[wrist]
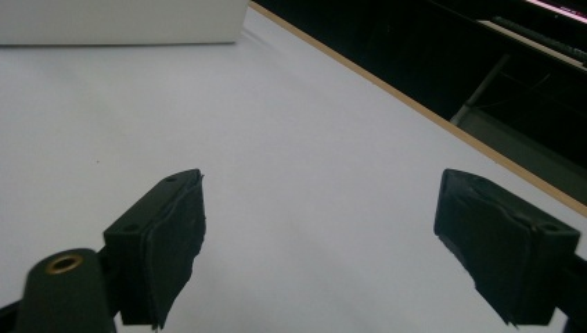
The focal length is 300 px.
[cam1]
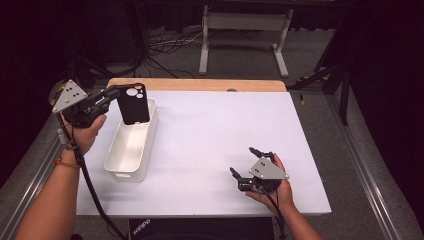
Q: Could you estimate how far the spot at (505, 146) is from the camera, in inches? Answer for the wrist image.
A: 59.5 inches
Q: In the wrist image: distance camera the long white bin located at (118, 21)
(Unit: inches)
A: 11.3 inches
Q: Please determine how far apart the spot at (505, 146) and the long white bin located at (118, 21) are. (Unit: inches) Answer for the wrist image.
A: 68.8 inches
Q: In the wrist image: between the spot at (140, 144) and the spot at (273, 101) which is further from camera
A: the spot at (273, 101)
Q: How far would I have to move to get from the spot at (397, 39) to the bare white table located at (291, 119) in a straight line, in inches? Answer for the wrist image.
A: 60.2 inches
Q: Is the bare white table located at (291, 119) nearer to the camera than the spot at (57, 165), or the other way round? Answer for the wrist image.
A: the spot at (57, 165)
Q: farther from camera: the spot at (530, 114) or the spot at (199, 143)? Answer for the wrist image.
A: the spot at (530, 114)
